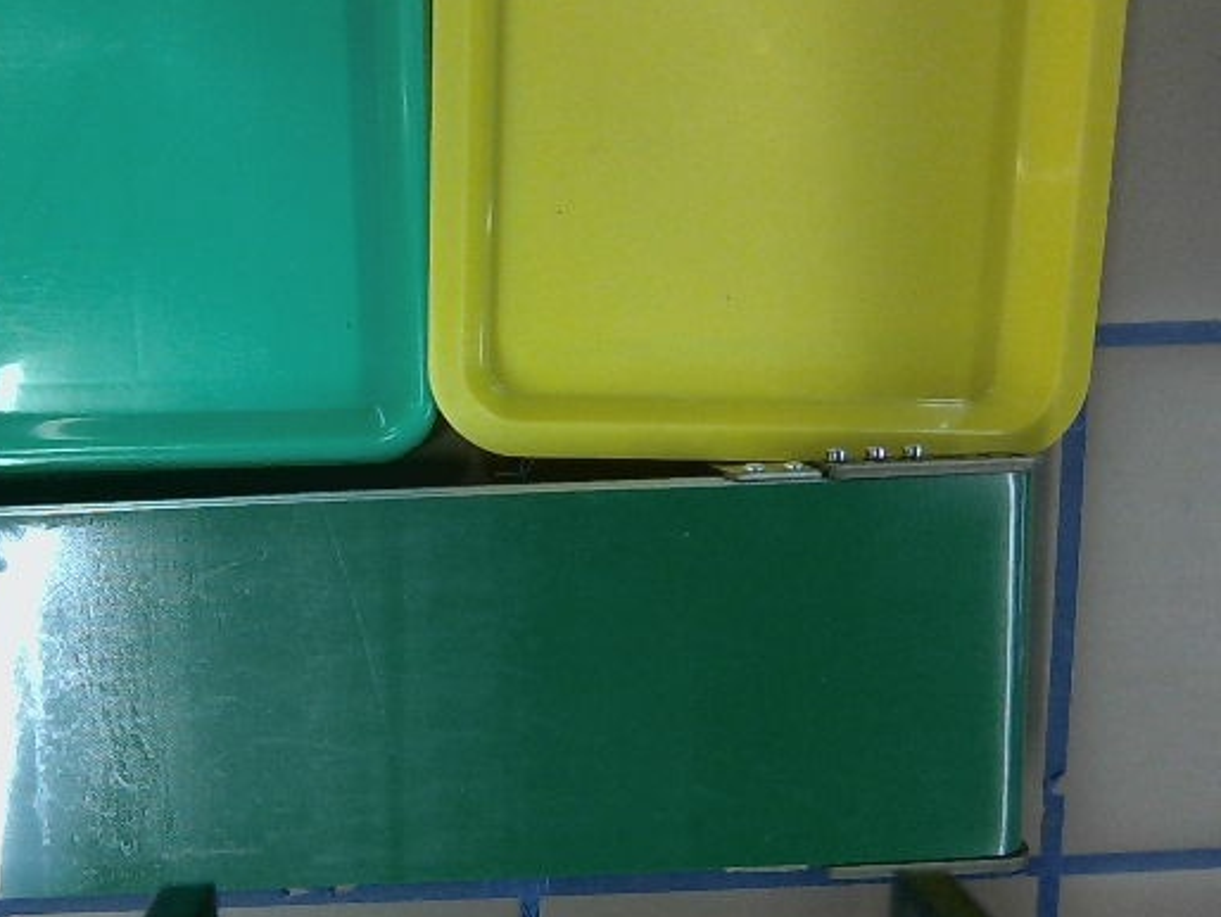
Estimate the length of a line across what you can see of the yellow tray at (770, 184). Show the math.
Physical size ≈ 26.1 cm
Edges: (433, 195), (1105, 195)
Size in pixels = 1105 − 433 = 672 px
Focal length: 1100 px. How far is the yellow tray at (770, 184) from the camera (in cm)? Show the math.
Depth = focal length × physical size / size in pixels = 1100 × 26.1 / 672 = 42.7 cm
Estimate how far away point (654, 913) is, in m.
0.501
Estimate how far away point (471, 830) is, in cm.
42.1
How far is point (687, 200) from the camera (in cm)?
45.4
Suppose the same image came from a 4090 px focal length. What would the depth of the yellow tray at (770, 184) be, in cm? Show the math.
Depth = focal length × physical size / size in pixels = 4090 × 26.1 / 672 = 158.9 cm
